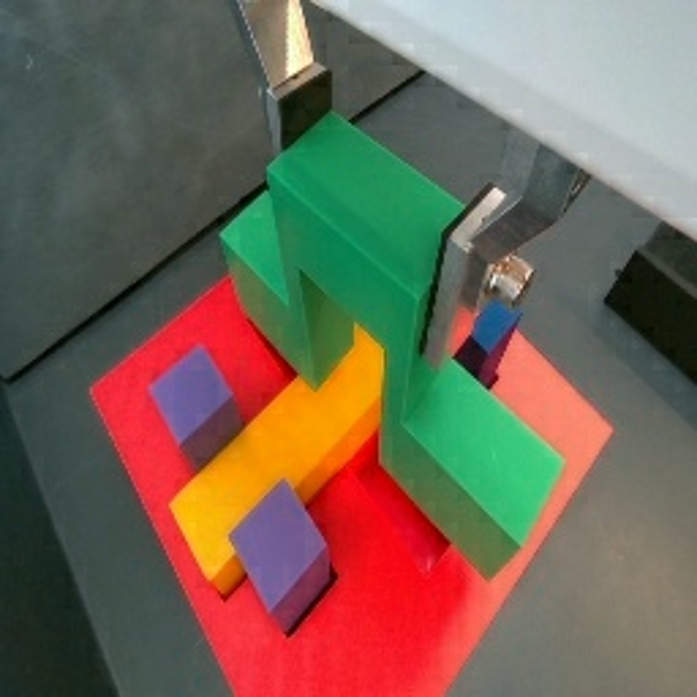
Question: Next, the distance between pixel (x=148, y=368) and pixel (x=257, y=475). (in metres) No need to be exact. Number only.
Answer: 0.11

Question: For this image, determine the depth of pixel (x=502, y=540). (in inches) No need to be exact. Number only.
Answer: 6

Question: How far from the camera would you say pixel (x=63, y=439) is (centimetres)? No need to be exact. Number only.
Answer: 31

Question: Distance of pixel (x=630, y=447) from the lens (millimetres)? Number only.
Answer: 306

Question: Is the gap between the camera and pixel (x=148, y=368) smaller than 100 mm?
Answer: no

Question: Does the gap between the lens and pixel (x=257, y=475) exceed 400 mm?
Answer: no

